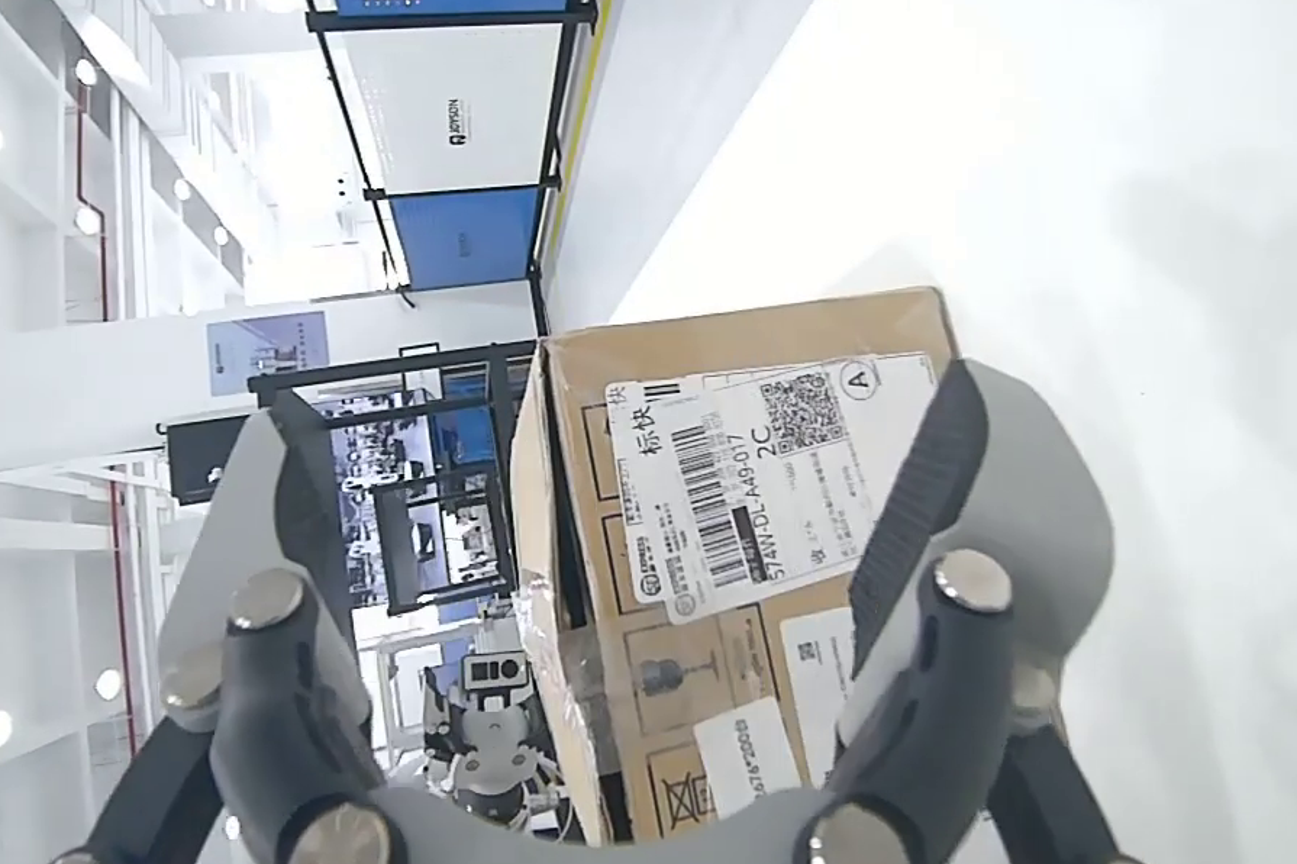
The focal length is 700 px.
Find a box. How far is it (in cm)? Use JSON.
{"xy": [696, 700], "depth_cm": 21.1}
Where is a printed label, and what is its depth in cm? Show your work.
Location: (754, 482)
Edge pixels: (767, 369), (791, 589)
Span in pixels = sqrt((791 - 767)^2 + (589 - 369)^2) = 221 px
Physical span: about 7.0 cm
Depth = focal length * physical span / span in pixels = 700 * 7.0 / 221 = 22.2 cm
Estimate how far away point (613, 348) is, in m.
0.223
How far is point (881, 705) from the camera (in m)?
0.071
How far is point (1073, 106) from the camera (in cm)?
20.2
